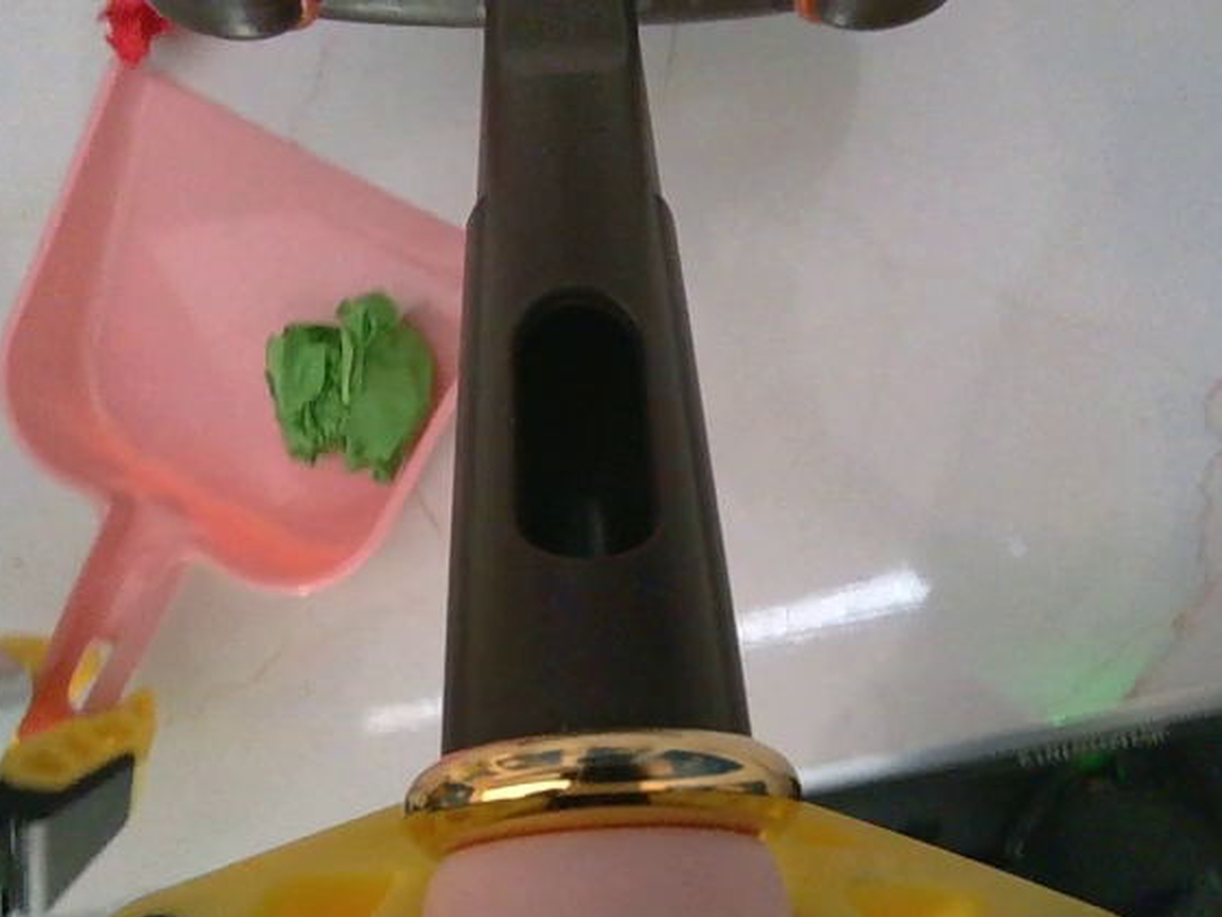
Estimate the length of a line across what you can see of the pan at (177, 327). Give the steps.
True span ≈ 18.7 cm
Opposite edges: (92, 708), (314, 158)
Span in pixels = sqrt((314 - 92)^2 + (708 - 158)^2) = 593 px
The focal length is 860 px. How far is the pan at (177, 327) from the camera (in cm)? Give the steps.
Distance from the camera = focal length * true span / span in pixels = 860 * 18.7 / 593 = 27.1 cm
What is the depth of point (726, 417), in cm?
26.3
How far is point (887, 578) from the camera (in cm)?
26.7
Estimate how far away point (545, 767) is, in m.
0.062
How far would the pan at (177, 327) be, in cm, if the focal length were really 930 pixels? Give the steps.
Distance from the camera = focal length * true span / span in pixels = 930 * 18.7 / 593 = 29.3 cm
